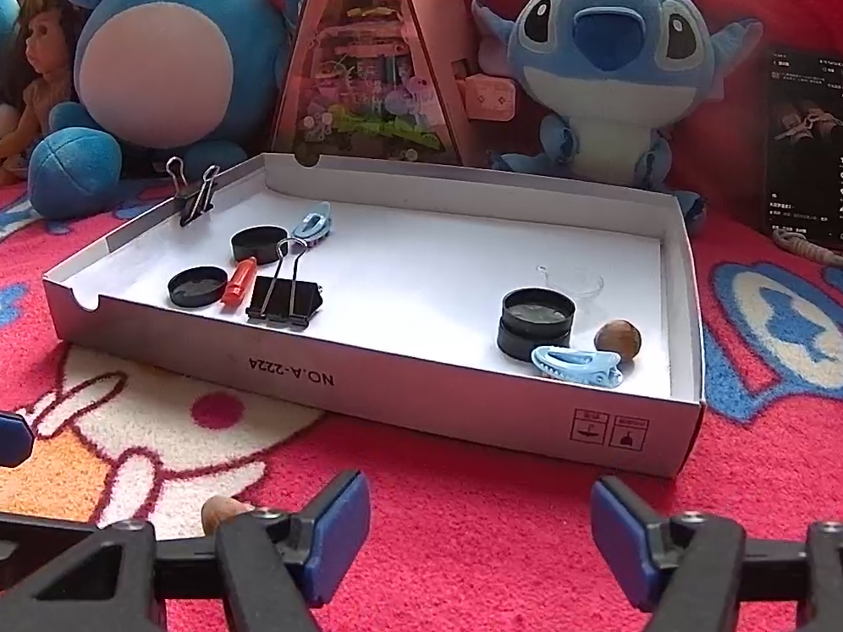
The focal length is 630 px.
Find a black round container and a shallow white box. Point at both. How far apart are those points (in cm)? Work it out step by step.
Black round container: at (537, 318), depth ~ 28.0 cm
Shallow white box: at (425, 250), depth ~ 37.2 cm
Offset across the image ~ 7.3 cm
Depth offset = 37.2 - 28.0 = 9.2 cm
Total distance = sqrt(offset across the image**2 + depth offset**2) = sqrt(7.3**2 + 9.2**2) = 11.7 cm
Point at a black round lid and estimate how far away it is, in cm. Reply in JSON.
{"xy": [195, 288], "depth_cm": 30.7}
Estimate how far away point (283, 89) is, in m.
0.465
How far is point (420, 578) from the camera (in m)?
0.180
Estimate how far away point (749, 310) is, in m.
0.326
